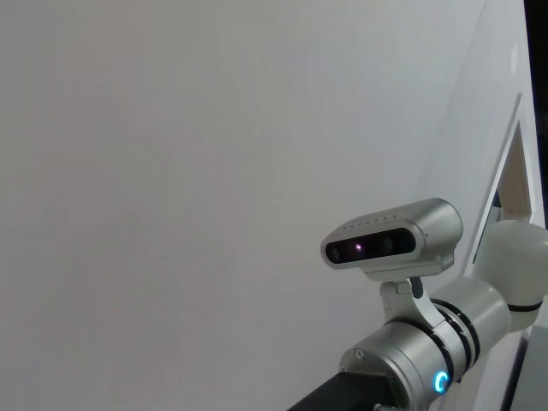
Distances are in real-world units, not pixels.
The point at 24,110 and the point at 183,239 sit about 0.21 metres from each other.
From the point at 405,120 to the point at 170,40 it is 0.50 metres.
The distance between the lens and the point at 364,80 is 0.74 metres.
The depth at the point at 24,110 is 0.40 metres.
Of the point at 520,379 and the point at 170,40, the camera is closer to the point at 170,40.
distance from the point at 520,379 to the point at 12,206 is roughly 1.83 metres
